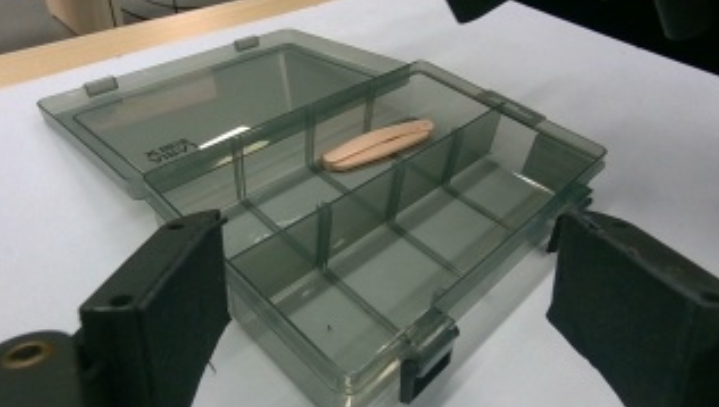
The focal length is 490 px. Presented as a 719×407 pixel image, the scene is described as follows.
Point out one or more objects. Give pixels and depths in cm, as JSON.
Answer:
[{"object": "pink stick", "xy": [378, 142], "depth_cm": 33.3}, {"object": "box", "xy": [508, 173], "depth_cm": 29.6}]

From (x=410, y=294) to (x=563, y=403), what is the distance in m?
0.080

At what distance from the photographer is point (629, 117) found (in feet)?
1.215

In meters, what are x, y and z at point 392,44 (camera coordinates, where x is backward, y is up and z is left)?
(-0.485, 0.157, -0.032)

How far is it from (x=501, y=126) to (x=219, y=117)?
0.755 ft

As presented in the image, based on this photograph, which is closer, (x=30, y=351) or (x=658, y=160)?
(x=30, y=351)

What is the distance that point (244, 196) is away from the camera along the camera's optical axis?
0.323 m

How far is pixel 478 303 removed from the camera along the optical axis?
9.01 inches

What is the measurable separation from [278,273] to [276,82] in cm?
24.6

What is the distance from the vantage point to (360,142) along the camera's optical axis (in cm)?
33.6

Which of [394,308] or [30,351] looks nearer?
[30,351]

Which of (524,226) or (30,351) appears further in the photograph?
(524,226)

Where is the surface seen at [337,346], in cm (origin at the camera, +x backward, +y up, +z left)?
(-22.4, -6.5, 1.0)

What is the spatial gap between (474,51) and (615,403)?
35.8cm

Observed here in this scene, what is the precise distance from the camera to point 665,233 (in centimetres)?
28.1

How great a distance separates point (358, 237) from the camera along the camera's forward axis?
274 millimetres

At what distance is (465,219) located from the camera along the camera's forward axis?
0.271 m

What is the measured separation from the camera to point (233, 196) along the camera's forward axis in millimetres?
324
